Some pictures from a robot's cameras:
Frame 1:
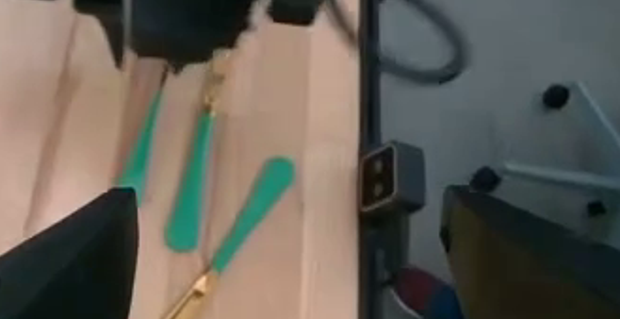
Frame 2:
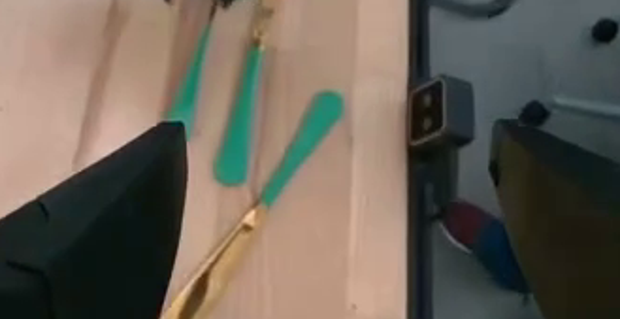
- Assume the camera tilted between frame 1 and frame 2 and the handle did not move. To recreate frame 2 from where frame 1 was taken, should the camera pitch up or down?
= down
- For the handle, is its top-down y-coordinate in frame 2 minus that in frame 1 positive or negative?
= negative
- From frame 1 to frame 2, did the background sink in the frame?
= no
